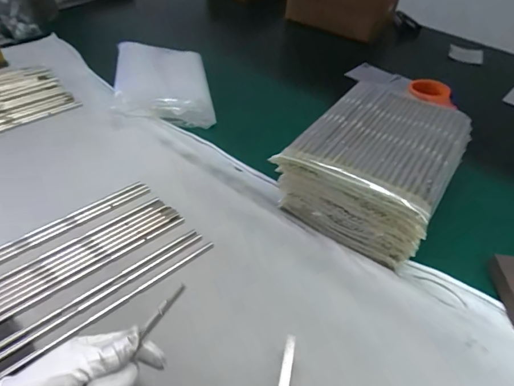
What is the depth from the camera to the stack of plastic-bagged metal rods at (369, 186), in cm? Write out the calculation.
Opposite edges: (270, 158), (426, 237)
True size parallel to the image plane: about 25.7 cm
Apparent size = sqrt((426 - 270)^2 + (237 - 158)^2) = 175 px
Focal length: about 380 px
Depth = focal length * true size / apparent size = 380 * 25.7 / 175 = 55.8 cm
